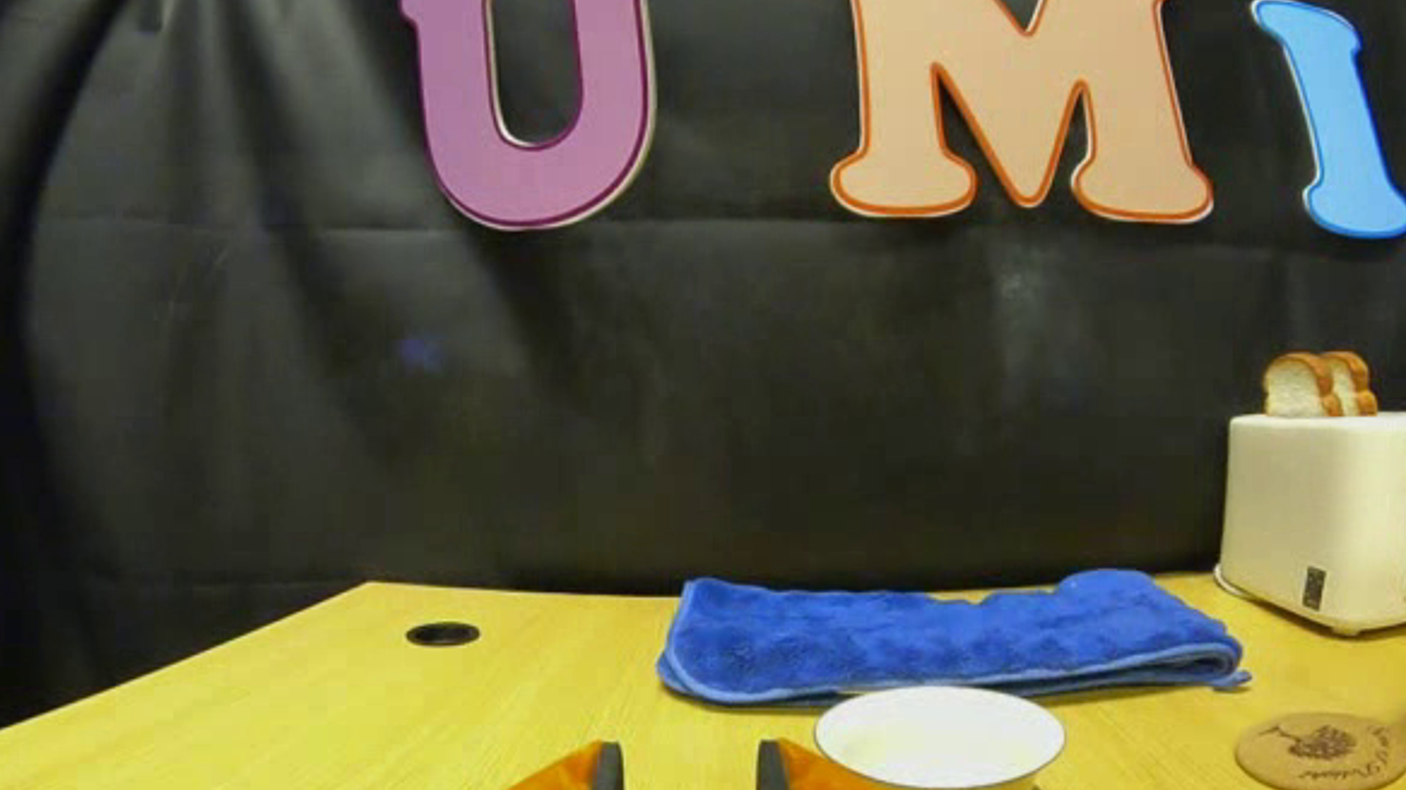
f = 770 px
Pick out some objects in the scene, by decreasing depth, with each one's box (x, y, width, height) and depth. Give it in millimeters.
- bread slice: [1264, 352, 82, 65]; 427 mm
- blue towel: [657, 568, 593, 135]; 403 mm

